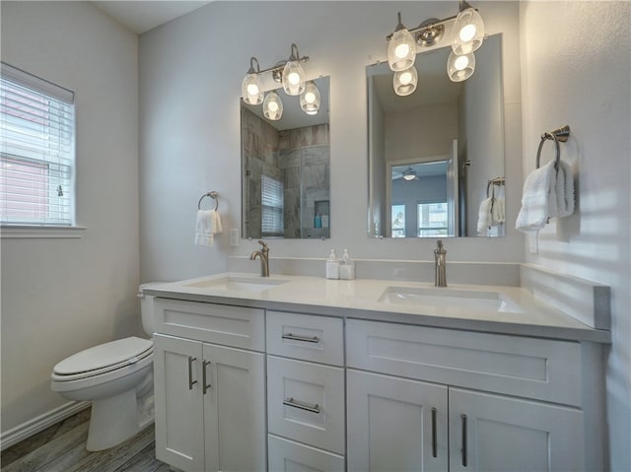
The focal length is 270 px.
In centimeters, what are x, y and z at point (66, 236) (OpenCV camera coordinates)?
(-156, 0, 172)

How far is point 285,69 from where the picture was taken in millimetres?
1501

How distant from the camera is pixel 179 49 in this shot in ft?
6.53

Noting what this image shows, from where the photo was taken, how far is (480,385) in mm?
769

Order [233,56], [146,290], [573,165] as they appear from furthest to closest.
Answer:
1. [233,56]
2. [146,290]
3. [573,165]

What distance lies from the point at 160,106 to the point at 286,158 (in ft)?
3.88

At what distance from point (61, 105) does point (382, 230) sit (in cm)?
214

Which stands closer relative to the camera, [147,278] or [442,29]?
[442,29]

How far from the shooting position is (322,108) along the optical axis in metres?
1.57

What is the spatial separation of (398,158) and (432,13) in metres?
0.72

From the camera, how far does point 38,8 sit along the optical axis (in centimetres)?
160

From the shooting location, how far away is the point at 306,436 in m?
0.96

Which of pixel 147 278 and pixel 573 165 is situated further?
pixel 147 278

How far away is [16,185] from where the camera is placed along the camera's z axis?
1.53m

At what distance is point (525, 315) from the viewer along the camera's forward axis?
30.7 inches

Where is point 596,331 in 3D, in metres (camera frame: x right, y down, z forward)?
(0.67, 0.23, 0.66)

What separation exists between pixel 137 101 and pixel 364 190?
1.96 metres

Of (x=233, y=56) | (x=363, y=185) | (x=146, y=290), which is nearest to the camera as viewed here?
(x=146, y=290)

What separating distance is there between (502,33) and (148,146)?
7.61ft

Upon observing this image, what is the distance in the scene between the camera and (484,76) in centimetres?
128

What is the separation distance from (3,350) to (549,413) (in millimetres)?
2399

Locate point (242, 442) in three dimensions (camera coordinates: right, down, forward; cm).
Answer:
(-29, 81, 107)

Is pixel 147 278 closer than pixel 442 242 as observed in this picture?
No
